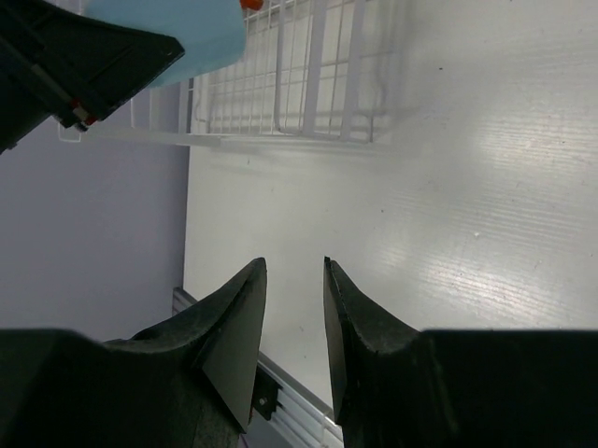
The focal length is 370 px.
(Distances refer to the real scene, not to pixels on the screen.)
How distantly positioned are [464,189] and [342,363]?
0.310m

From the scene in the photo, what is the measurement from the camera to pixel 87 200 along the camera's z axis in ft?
2.284

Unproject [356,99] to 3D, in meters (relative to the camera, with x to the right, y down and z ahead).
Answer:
(0.060, -0.147, 0.440)

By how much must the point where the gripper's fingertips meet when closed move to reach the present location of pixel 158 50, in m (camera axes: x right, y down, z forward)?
(-0.104, -0.145, 0.120)

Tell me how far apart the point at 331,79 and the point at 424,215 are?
0.216 meters

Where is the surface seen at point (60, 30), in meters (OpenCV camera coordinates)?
(-0.156, -0.122, 0.230)

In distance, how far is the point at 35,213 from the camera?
648 mm

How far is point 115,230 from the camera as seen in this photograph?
74.2cm

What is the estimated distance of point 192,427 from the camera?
6.9 centimetres

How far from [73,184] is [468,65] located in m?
0.678

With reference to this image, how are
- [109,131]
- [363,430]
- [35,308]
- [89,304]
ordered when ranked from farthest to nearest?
[89,304] > [35,308] > [109,131] > [363,430]

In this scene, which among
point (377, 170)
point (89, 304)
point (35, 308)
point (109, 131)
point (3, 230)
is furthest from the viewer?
point (89, 304)

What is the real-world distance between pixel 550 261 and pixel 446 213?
0.099 metres

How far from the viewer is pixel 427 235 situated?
38.0 centimetres

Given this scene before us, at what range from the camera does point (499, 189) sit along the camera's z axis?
0.326m

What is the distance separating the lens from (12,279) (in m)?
0.645

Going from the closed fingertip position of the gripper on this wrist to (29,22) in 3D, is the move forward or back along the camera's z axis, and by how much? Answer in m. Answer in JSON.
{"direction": "forward", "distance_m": 0.070}

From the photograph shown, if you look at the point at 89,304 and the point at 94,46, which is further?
the point at 89,304

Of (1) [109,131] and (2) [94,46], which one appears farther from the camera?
(1) [109,131]

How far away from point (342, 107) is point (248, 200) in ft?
0.789

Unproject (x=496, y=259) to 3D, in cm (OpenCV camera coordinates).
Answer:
(17.2, 3.5, 33.0)

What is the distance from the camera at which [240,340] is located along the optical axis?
10.3 cm

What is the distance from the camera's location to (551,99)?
0.962 ft

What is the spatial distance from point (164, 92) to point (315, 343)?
51.8 cm

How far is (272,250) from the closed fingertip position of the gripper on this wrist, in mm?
430

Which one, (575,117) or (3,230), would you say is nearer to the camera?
(575,117)

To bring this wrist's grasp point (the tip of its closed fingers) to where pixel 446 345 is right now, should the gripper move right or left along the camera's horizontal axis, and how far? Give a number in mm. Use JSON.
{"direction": "right", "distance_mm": 18}
